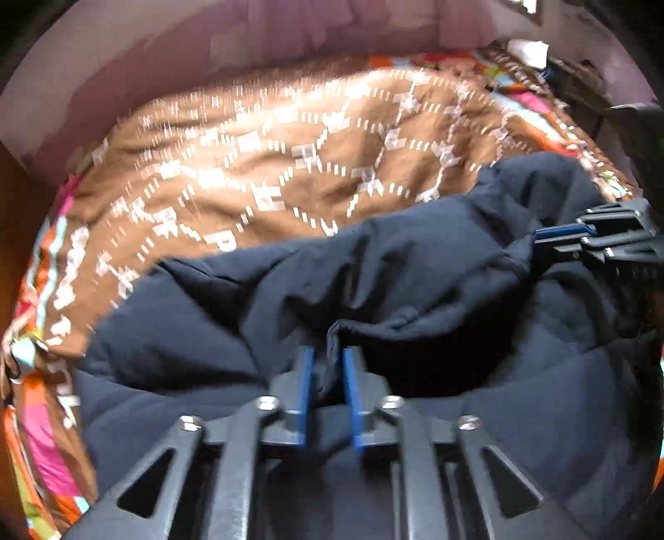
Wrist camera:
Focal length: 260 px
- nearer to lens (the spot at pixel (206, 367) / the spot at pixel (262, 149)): spot at pixel (206, 367)
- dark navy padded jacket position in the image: (415, 266)
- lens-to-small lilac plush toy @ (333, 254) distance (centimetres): Not in the image
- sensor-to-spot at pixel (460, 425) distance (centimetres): 6.5
